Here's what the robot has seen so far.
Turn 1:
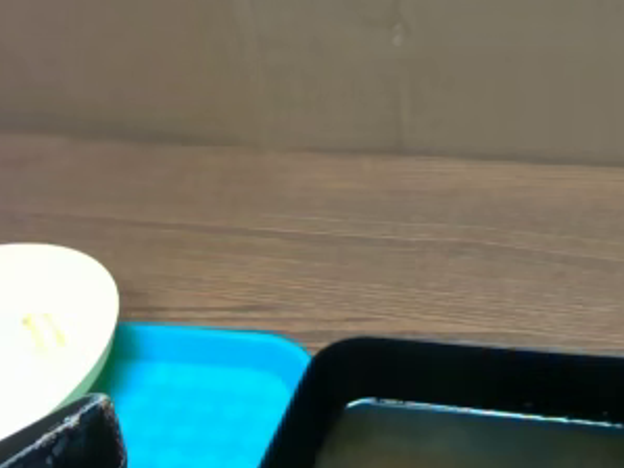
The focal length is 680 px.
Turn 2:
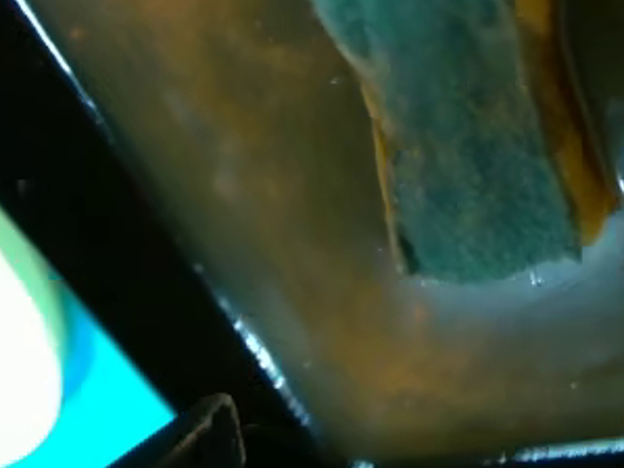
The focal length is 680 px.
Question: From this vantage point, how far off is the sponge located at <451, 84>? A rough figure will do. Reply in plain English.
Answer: The distance between the camera and the sponge located at <451, 84> comes out to 14 centimeters.

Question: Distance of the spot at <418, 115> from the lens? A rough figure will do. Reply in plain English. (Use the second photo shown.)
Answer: The z-distance from the camera to the spot at <418, 115> is 15 centimeters.

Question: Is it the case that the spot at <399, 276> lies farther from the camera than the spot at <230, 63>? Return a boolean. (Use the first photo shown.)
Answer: false

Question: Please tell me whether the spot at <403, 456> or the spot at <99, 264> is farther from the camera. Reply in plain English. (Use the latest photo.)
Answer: Of the spot at <403, 456> and the spot at <99, 264>, the one with the larger depth is the spot at <403, 456>.

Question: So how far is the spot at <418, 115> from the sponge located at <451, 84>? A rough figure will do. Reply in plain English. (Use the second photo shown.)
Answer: The real-world distance between the spot at <418, 115> and the sponge located at <451, 84> is approximately 1 centimeter.

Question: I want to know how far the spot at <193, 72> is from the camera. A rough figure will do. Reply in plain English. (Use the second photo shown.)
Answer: The spot at <193, 72> sits 19 centimeters from the camera.

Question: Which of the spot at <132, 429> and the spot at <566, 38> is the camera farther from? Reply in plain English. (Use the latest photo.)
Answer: Of the spot at <132, 429> and the spot at <566, 38>, the more remote from the camera is the spot at <132, 429>.

